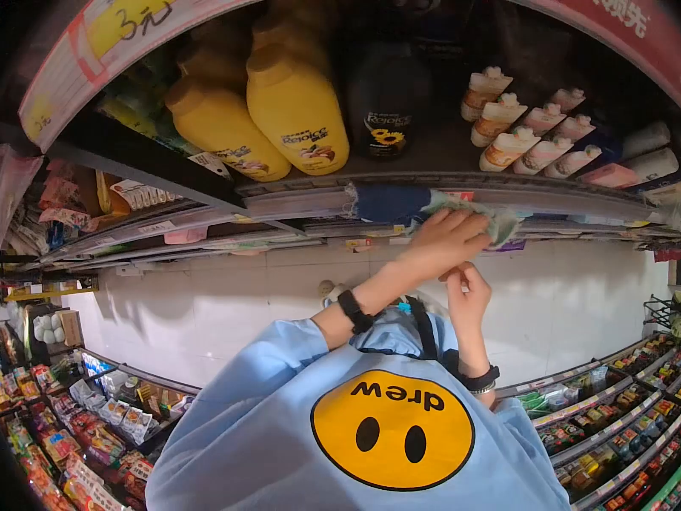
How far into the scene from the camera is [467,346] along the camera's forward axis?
33.0 cm

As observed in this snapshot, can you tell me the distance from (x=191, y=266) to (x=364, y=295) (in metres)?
1.490

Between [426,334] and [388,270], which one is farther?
[426,334]

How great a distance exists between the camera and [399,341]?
42.5 centimetres

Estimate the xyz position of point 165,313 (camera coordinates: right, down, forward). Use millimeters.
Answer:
(-1306, 413, 1596)

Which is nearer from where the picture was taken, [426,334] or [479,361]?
[479,361]

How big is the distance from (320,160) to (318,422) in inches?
10.69

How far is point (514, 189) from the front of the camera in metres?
0.304

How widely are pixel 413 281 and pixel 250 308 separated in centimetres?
135.4

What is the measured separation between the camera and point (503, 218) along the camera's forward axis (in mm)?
331

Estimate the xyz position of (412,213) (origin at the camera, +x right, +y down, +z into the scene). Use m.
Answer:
(0.095, -0.056, 0.339)

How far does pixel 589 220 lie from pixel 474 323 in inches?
21.70

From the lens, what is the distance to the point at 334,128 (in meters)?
0.226

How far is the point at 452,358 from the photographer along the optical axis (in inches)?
15.32

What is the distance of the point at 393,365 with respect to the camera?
327 millimetres

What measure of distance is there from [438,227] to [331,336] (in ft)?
0.656

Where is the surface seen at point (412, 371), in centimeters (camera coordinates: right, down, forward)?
(9.2, 15.2, 30.9)

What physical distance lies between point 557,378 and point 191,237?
204.8cm

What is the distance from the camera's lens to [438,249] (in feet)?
1.041

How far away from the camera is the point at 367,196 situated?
339mm
